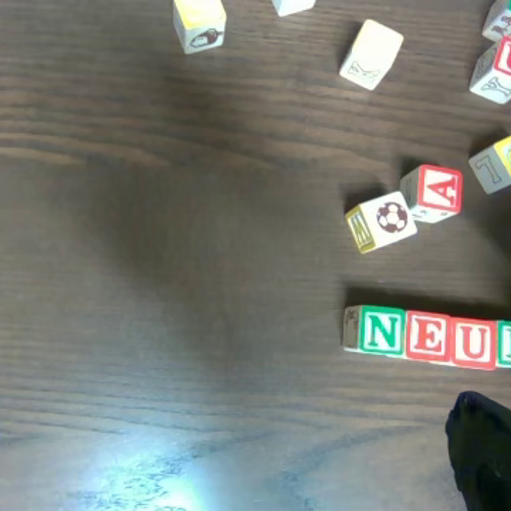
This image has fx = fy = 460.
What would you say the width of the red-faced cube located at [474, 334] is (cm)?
The red-faced cube located at [474, 334]: about 2.9 cm.
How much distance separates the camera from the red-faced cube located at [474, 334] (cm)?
Estimated at 29.1 cm.
